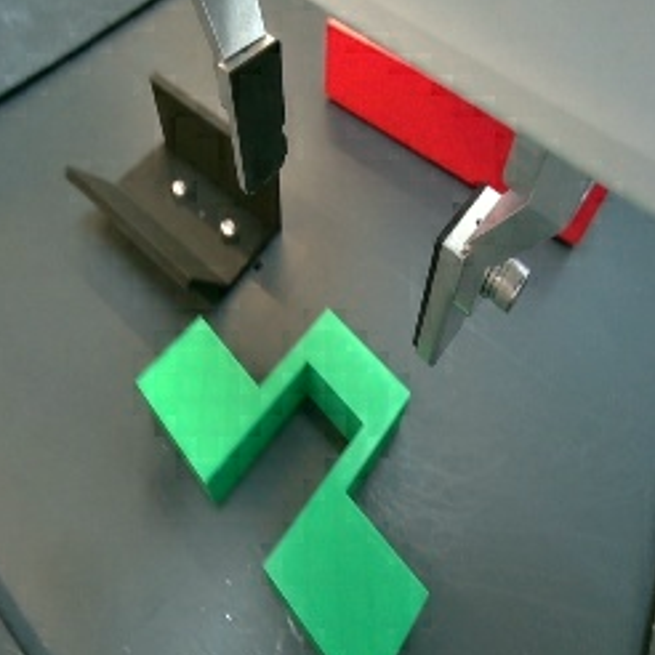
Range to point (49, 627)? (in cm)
19.6

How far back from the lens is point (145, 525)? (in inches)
8.6

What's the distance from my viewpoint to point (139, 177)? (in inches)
12.5

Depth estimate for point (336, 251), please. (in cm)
30.4

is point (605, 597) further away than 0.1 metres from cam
yep

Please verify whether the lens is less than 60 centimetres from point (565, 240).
yep

